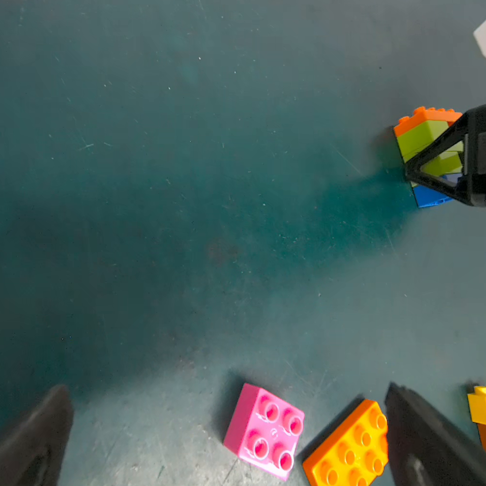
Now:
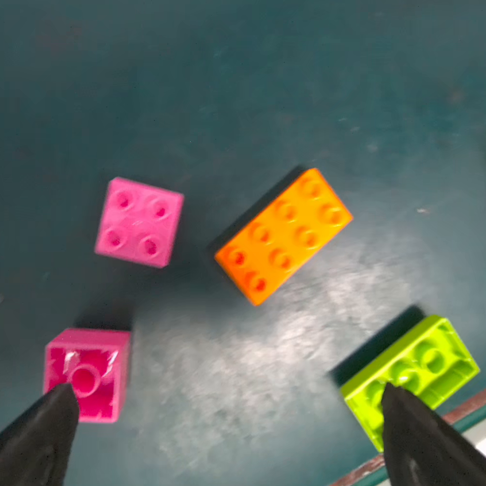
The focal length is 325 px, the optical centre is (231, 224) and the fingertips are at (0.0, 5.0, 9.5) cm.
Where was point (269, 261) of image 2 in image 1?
[350, 482]
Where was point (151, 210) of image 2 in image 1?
[286, 425]
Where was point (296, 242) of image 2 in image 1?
[368, 467]
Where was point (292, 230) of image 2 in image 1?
[365, 455]
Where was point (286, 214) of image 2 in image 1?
[362, 440]
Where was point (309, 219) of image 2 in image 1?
[376, 447]
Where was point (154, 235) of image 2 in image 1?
[288, 451]
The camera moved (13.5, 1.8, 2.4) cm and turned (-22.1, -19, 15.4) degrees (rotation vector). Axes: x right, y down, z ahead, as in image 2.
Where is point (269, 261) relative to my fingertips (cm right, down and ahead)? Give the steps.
Match in image 1: (350, 482)
Lens distortion: small
Without the rotation = (350, 482) rotated by (22.1, 19, -15.4) degrees = (508, 299)
Shift in x = 508 - 269 = 239 px
Pixels from centre = 508 - 231 = 277 px
Depth = (focal length * move right - pixels from centre * move ahead) / shift = (325 * 13.5 - 277 * 2.4) / 239 = (4387.5 - 664.8) / 239 = 3722.7 / 239 = 15.6 cm
Right of the camera = (x - centre x) * depth / focal length = (269 - 231) * 15.6 / 325 = 1.8 cm
Down from the camera = (y - centre y) * depth / focal length = (261 - 224) * 15.6 / 325 = 1.8 cm
From the fingertips = (right, down, depth) - fingertips = (1.8, 1.8, 15.6) - (0.0, 5.0, 9.5) = (1.8, -3.2, 6.1) cm
Would the fingertips close on that exact spot? no
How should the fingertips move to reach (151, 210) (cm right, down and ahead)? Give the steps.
Match in image 1: (286, 425)
Lens distortion: small
Without the rotation = (286, 425) rotated by (22.1, 19, -15.4) degrees = (428, 260)
Shift in x = 428 - 151 = 277 px
Pixels from centre = 428 - 231 = 197 px
Depth = (focal length * move right - pixels from centre * move ahead) / shift = (325 * 13.5 - 197 * 2.4) / 277 = (4387.5 - 472.8) / 277 = 3914.7 / 277 = 14.1 cm
Right of the camera = (x - centre x) * depth / focal length = (151 - 231) * 14.1 / 325 = -3.5 cm
Down from the camera = (y - centre y) * depth / focal length = (210 - 224) * 14.1 / 325 = -0.6 cm
From the fingertips = (right, down, depth) - fingertips = (-3.5, -0.6, 14.1) - (0.0, 5.0, 9.5) = (-3.5, -5.6, 4.6) cm
Would the fingertips close on that exact spot? no
